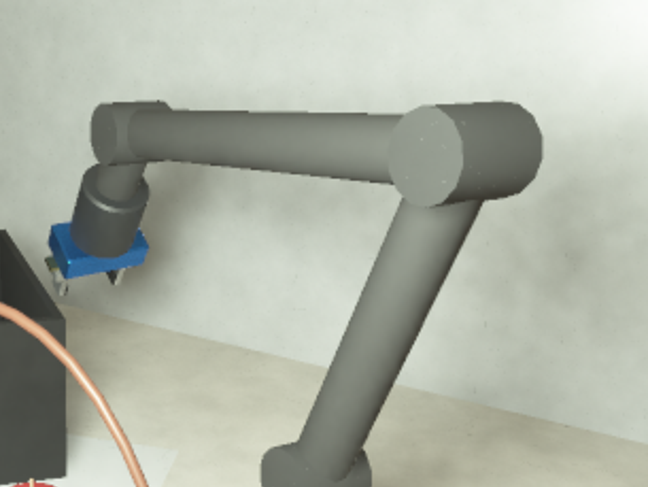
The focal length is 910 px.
Input: Work out how far the spot at pixel x=413, y=264 is from the spot at pixel x=389, y=371. Answer in inches. Round it.
Output: 3
Input: what is distance of the spot at pixel x=389, y=371 to the camera
Answer in inches. Round it.
Output: 25
Input: Distance between the spot at pixel x=357, y=332 and the spot at pixel x=510, y=171 please
Answer in inches. Round it.
Output: 6
